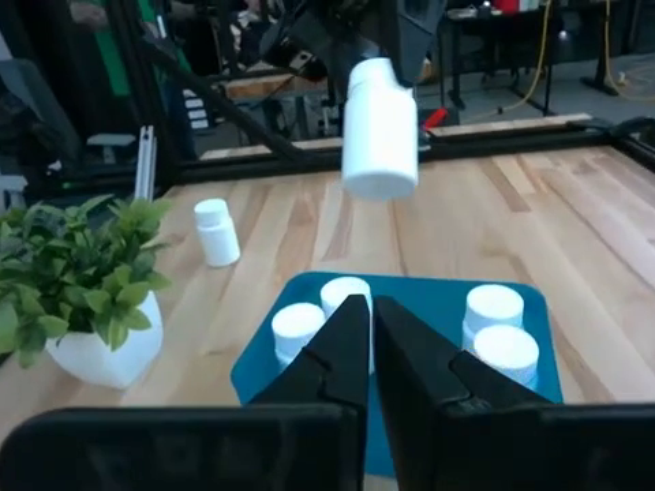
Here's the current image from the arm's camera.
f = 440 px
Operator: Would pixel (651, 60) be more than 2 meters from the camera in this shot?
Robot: yes
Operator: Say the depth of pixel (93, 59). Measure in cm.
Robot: 302.8 centimeters
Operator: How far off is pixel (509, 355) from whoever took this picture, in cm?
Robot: 24.4 centimeters
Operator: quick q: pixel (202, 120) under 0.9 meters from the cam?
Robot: no
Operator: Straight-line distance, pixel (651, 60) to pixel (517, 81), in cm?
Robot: 148.8 centimeters
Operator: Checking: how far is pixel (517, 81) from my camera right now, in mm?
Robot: 4488 millimeters
